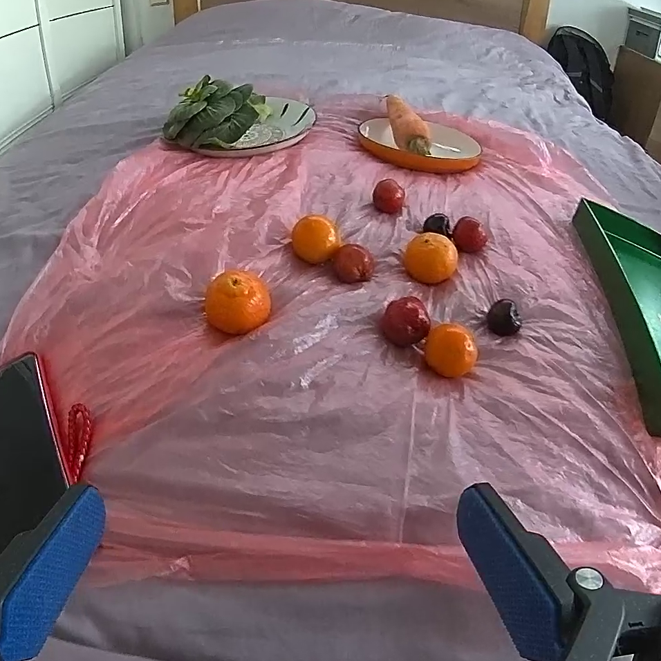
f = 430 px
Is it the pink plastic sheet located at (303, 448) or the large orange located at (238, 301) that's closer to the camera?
the pink plastic sheet
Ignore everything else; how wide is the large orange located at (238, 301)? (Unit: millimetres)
44 mm
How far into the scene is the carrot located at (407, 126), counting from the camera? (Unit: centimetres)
45.4 cm
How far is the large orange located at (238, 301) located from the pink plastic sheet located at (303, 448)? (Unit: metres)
0.106 m
